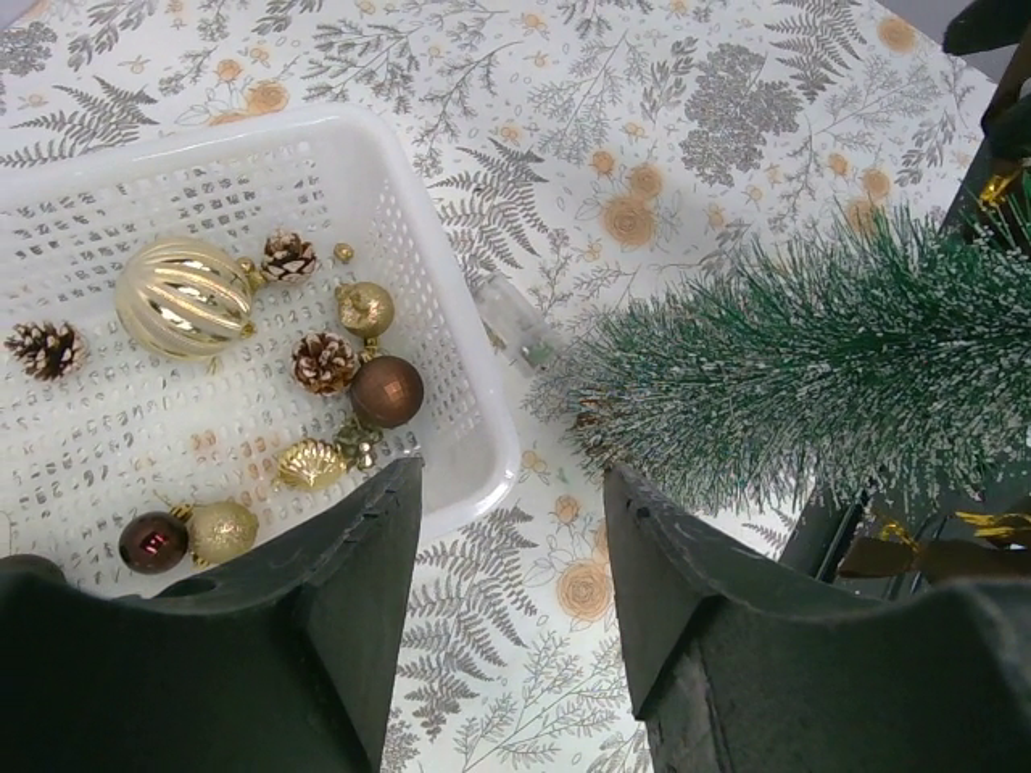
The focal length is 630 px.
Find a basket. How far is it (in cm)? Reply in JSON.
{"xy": [137, 430], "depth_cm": 41.0}
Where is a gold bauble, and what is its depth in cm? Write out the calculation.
Location: (184, 293)
Edge pixels: (183, 237), (183, 358)
Size in the image = 358 - 237 = 121 px
Actual size: about 7.3 cm
Distance = focal length * actual size / size in the image = 630 * 7.3 / 121 = 38.0 cm
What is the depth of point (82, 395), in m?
0.410
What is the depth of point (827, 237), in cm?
54.1
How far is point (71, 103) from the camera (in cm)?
46.1
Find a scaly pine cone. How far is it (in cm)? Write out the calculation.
Location: (327, 363)
Edge pixels: (301, 339), (347, 386)
Size in the image = sqrt((347 - 301)^2 + (386 - 339)^2) = 66 px
Actual size: about 4.2 cm
Distance = focal length * actual size / size in the image = 630 * 4.2 / 66 = 40.1 cm
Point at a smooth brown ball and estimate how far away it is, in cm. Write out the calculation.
Location: (389, 390)
Edge pixels: (350, 392), (424, 392)
Size in the image = 424 - 350 = 74 px
Actual size: about 4.7 cm
Distance = focal length * actual size / size in the image = 630 * 4.7 / 74 = 40.0 cm
